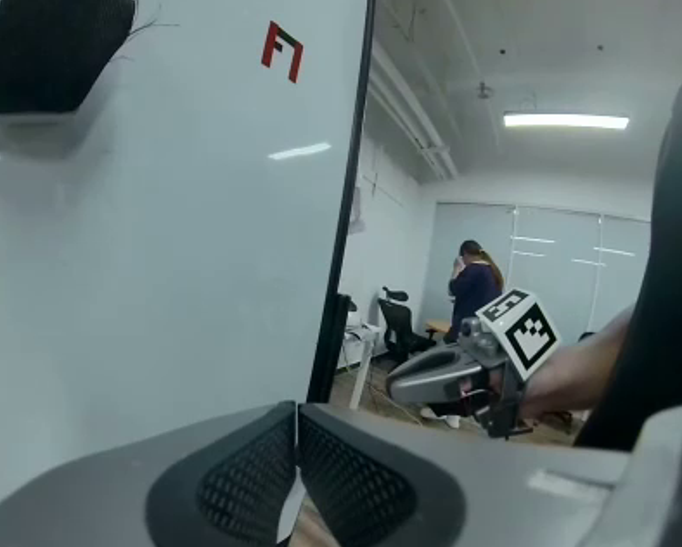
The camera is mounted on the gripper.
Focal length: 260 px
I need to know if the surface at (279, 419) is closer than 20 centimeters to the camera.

Yes.

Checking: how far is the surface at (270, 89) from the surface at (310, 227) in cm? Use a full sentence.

The distance separating the surface at (270, 89) and the surface at (310, 227) is roughly 15.0 centimeters.

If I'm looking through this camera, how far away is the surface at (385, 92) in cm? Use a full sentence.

Relative to the camera, the surface at (385, 92) sits at a depth of 204.7 centimeters.

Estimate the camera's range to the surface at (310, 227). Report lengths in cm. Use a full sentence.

The depth of the surface at (310, 227) is 29.0 centimeters.

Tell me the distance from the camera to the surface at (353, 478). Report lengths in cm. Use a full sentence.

The distance from the camera to the surface at (353, 478) is 7.2 centimeters.

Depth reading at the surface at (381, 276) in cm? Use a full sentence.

The range from the camera to the surface at (381, 276) is 322.6 centimeters.

